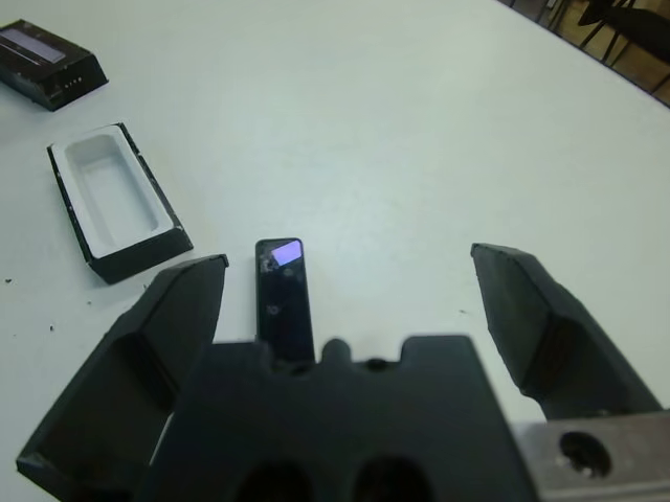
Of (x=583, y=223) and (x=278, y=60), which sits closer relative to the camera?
(x=583, y=223)

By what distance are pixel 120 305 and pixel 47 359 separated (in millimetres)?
40

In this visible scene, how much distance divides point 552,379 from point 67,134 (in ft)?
1.08

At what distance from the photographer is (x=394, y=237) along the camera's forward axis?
0.21 metres

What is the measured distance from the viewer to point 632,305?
21.0cm

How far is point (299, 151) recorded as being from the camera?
0.25 meters

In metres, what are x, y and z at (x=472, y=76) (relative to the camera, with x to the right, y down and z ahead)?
(0.141, -0.212, 0.342)

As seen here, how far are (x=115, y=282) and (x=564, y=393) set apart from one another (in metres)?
0.21

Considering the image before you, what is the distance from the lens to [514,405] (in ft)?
0.54

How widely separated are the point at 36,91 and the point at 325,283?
275 millimetres

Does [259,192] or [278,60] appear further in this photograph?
[278,60]

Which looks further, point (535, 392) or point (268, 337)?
point (268, 337)

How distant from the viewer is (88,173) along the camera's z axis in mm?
209

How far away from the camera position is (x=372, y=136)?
0.27m

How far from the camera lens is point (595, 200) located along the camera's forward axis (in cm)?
26.2

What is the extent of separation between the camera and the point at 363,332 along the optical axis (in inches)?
6.97

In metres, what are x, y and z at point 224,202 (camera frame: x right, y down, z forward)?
(-0.083, -0.045, 0.213)

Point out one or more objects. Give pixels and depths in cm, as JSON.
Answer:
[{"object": "small bluish screen", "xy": [284, 253], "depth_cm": 18.6}]
